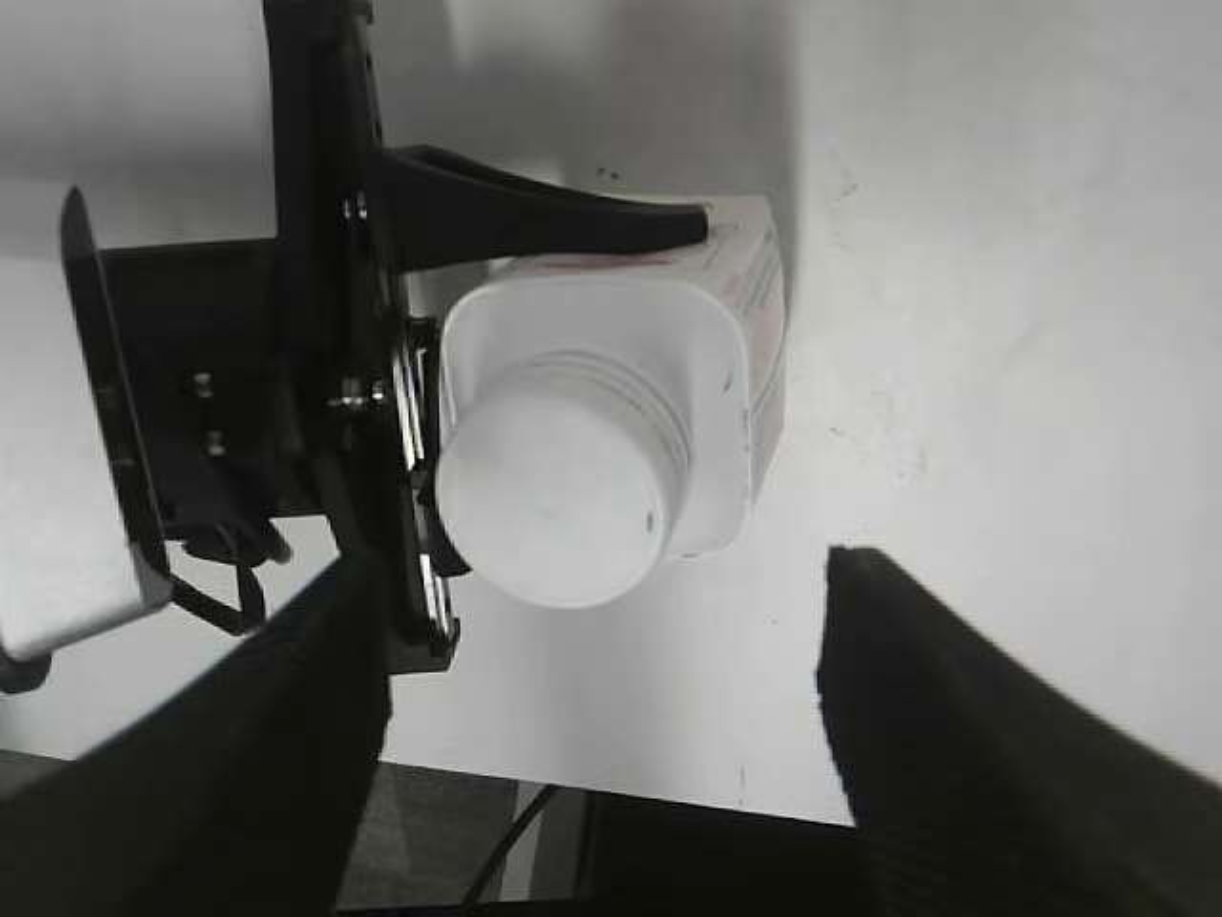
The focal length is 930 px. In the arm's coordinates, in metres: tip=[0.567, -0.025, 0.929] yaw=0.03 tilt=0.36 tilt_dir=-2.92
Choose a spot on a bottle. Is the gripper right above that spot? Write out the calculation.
Bottle: pixel (736, 365)
Spot straight below the gripper: (676, 487)
Offset right in the picture ≈ 0.003 m
Offset up in the picture ≈ 0.011 m
Picture right, in the arm's axes = (cos(yaw), sin(yaw)) = (cos(0.03), sin(0.03)) = (1.000, 0.030)
Picture up, in the arm's axes = (-sin(yaw), cos(yaw)) = (-0.030, 1.000)
Move = offset right * picture right + offset up * picture up = 0.003 * (1.000, 0.030) + 0.011 * (-0.030, 1.000) = (0.003, 0.011) m
Target = tip + move = (0.567, -0.025) + (0.003, 0.011) = (0.570, -0.014) m
Length of the move = sqrt(0.003^2 + 0.011^2) = 0.011 m
Lined up (within 0.02 m)? 0.011 < 0.02, so yes
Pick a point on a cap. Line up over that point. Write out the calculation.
Cap: pixel (556, 501)
Spot straight below the gripper: (676, 487)
Offset right in the picture ≈ -0.018 m
Offset up in the picture ≈ -0.002 m
Picture right, in the arm's axes = (cos(yaw), sin(yaw)) = (cos(0.03), sin(0.03)) = (1.000, 0.030)
Picture up, in the arm's axes = (-sin(yaw), cos(yaw)) = (-0.030, 1.000)
Move = offset right * picture right + offset up * picture up = -0.018 * (1.000, 0.030) + (-0.002) * (-0.030, 1.000) = (-0.018, -0.003) m
Target = tip + move = (0.567, -0.025) + (-0.018, -0.003) = (0.549, -0.028) m
Length of the move = sqrt((-0.018)^2 + (-0.003)^2) = 0.018 m
Lined up to begin with (within 0.02 m)? 0.018 < 0.02, so yes
